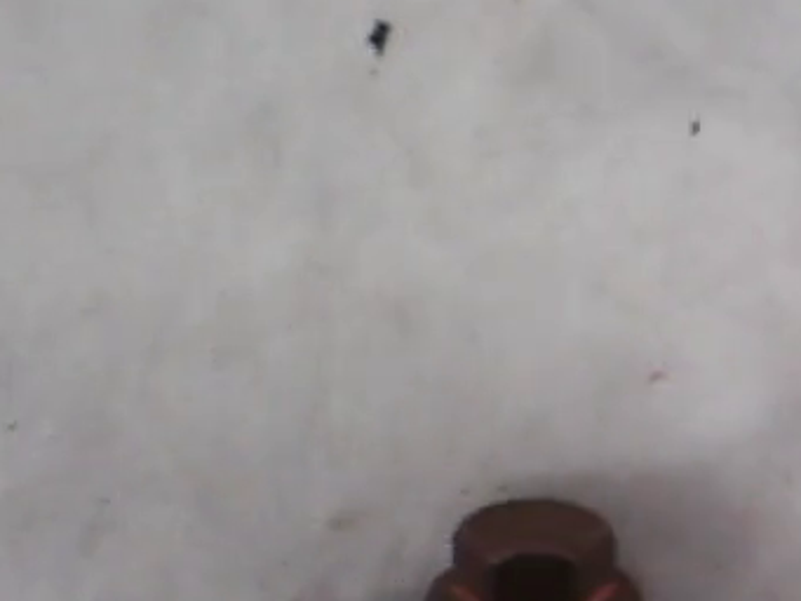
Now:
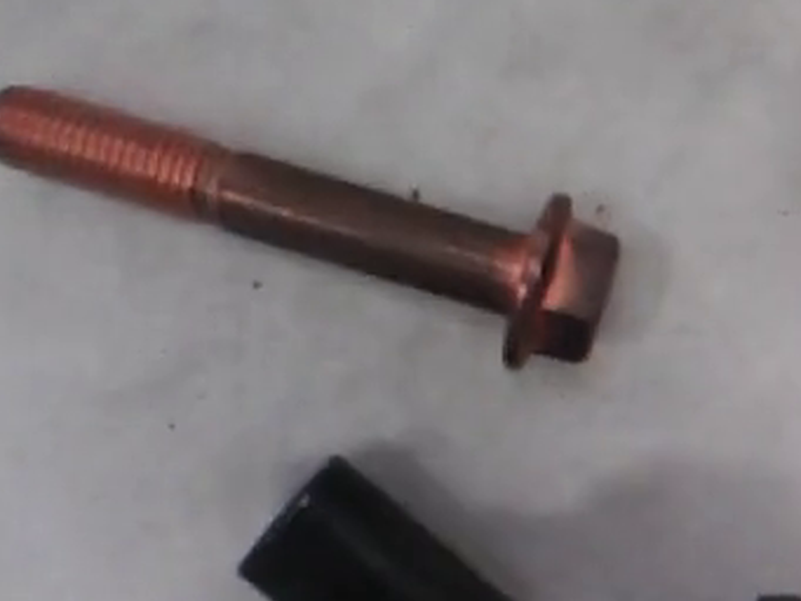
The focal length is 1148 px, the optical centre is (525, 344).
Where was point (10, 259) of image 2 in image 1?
out of view
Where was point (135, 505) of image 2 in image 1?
out of view
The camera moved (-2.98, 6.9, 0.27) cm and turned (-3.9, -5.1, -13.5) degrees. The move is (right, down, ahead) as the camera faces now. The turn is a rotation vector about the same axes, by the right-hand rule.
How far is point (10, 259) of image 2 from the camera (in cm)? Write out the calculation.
Same point in image 1: out of view, so can't triangulate
Depth ≈ 12.7 cm
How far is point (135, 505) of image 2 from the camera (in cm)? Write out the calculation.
Same point in image 1: out of view, so can't triangulate
Depth ≈ 13.4 cm
